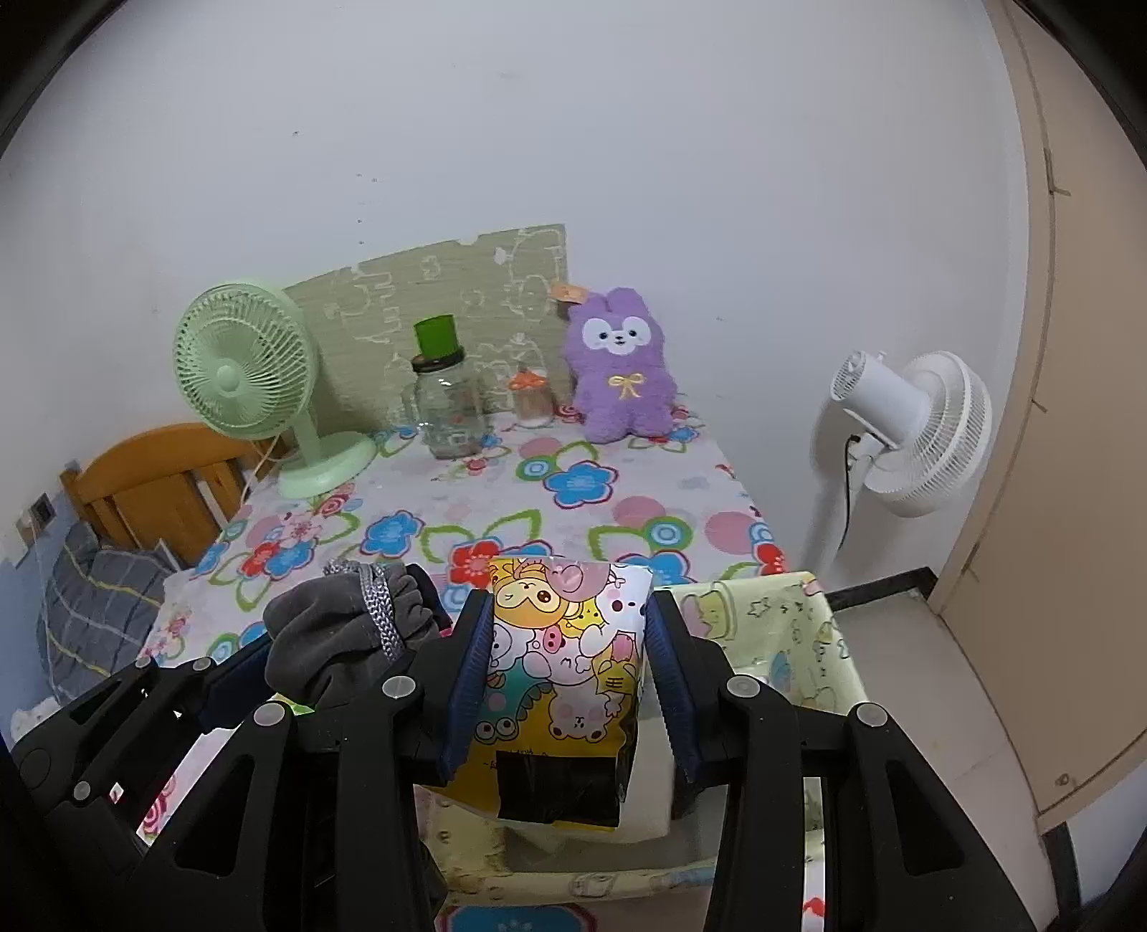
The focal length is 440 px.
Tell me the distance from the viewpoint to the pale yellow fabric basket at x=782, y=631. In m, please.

0.238 metres.

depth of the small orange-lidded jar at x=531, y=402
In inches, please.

23.9 inches.

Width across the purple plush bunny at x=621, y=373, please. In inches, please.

4.9 inches.

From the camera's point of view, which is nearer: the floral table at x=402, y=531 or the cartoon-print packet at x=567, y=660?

The cartoon-print packet.

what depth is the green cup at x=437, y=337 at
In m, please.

0.500 metres.

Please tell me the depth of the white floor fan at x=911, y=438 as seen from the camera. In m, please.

0.527 metres.

